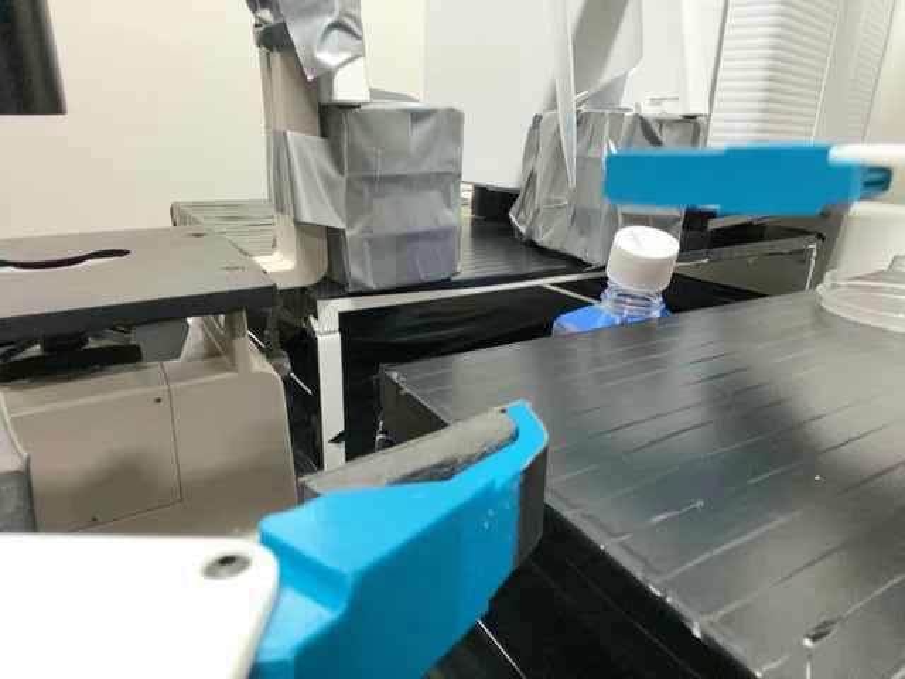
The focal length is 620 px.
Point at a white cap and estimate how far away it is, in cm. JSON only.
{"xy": [642, 253], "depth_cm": 35.9}
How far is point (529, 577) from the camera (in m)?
0.197
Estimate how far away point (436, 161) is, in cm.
38.8
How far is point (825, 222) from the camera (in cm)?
69.7
